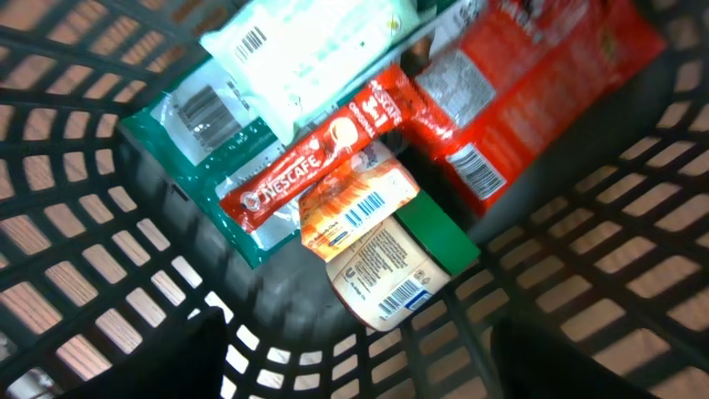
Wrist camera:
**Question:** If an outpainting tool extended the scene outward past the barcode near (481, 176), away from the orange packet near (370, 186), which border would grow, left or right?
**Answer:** right

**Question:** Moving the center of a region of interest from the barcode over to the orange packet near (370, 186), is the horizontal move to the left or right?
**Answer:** left

